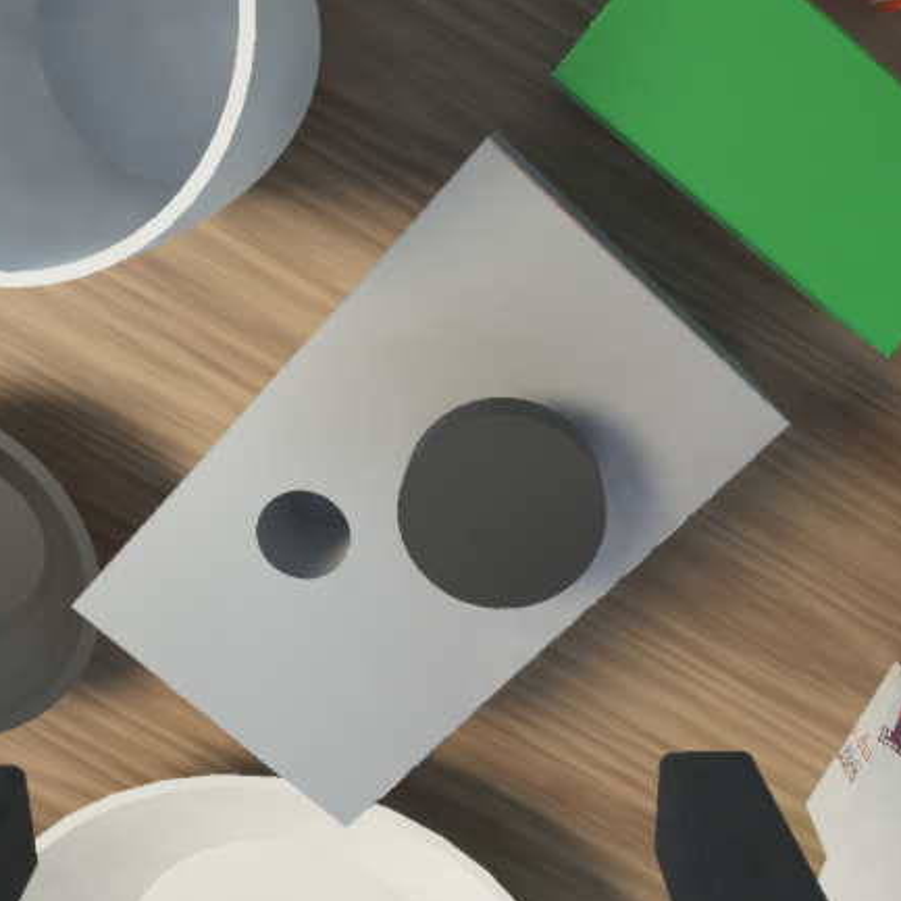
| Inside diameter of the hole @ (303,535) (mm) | 17 |
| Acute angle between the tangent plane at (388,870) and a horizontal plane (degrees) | 27 |
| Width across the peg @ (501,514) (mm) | 35 |
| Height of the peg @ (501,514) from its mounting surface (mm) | 10 |
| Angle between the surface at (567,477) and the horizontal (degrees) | 0 |
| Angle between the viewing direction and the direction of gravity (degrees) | 19 |
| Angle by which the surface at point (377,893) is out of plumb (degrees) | 90 |
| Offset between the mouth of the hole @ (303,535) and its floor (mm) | 24 |
